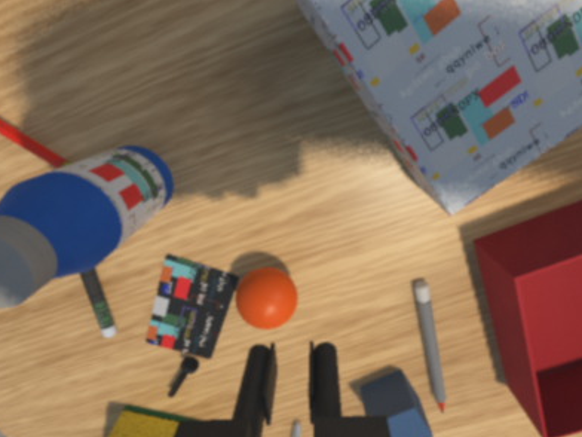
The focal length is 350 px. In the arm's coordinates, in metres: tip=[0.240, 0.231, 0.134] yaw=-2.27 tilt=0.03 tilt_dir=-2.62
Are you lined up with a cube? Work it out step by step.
Cube: at (398, 409)
Spot straight below the gripper: (298, 227)
Offset right in the image ≈ 0.069 m
Offset up in the image ≈ -0.143 m
Image right, in the arm's axes = (cos(yaw), sin(yaw)) = (cos(-2.27), sin(-2.27)) = (-0.644, -0.765)
Image up, in the arm's axes = (-sin(yaw), cos(yaw)) = (0.765, -0.644)
Move = offset right × image right + offset up × image up = 0.069 × (-0.644, -0.765) + (-0.143) × (0.765, -0.644) = (-0.154, 0.039) m
New position = tip + move = (0.240, 0.231) + (-0.154, 0.039) = (0.086, 0.270) m
Length of the move = √((-0.154)² + 0.039²) = 0.159 m
Lined up (within 0.02 m)? 0.159 ≥ 0.02, so no
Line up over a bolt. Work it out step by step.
Bolt: at (187, 366)
Spot straight below the gripper: (298, 227)
Offset right in the image ≈ -0.096 m
Offset up in the image ≈ -0.110 m
Image right, in the arm's axes = (cos(yaw), sin(yaw)) = (cos(-2.27), sin(-2.27)) = (-0.644, -0.765)
Image up, in the arm's axes = (-sin(yaw), cos(yaw)) = (0.765, -0.644)
Move = offset right × image right + offset up × image up = -0.096 × (-0.644, -0.765) + (-0.110) × (0.765, -0.644) = (-0.022, 0.144) m
New position = tip + move = (0.240, 0.231) + (-0.022, 0.144) = (0.218, 0.375) m
Length of the move = √((-0.022)² + 0.144²) = 0.146 m
Lined up already (within 0.02 m)? 0.146 ≥ 0.02, so no
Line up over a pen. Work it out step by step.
Pen: at (431, 341)
Spot straight below the gripper: (298, 227)
Offset right in the image ≈ 0.099 m
Offset up in the image ≈ -0.099 m
Image right, in the arm's axes = (cos(yaw), sin(yaw)) = (cos(-2.27), sin(-2.27)) = (-0.644, -0.765)
Image up, in the arm's axes = (-sin(yaw), cos(yaw)) = (0.765, -0.644)
Move = offset right × image right + offset up × image up = 0.099 × (-0.644, -0.765) + (-0.099) × (0.765, -0.644) = (-0.139, -0.012) m
New position = tip + move = (0.240, 0.231) + (-0.139, -0.012) = (0.101, 0.219) m
Length of the move = √((-0.139)² + (-0.012)²) = 0.140 m
Lined up already (within 0.02 m)? 0.140 ≥ 0.02, so no
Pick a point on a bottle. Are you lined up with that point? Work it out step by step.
Bottle: at (54, 226)
Spot straight below the gripper: (298, 227)
Offset right in the image ≈ -0.088 m
Offset up in the image ≈ 0.045 m
Image right, in the arm's axes = (cos(yaw), sin(yaw)) = (cos(-2.27), sin(-2.27)) = (-0.644, -0.765)
Image up, in the arm's axes = (-sin(yaw), cos(yaw)) = (0.765, -0.644)
Move = offset right × image right + offset up × image up = -0.088 × (-0.644, -0.765) + 0.045 × (0.765, -0.644) = (0.091, 0.038) m
New position = tip + move = (0.240, 0.231) + (0.091, 0.038) = (0.331, 0.269) m
Length of the move = √(0.091² + 0.038²) = 0.099 m
Lined up (within 0.02 m)? 0.099 ≥ 0.02, so no
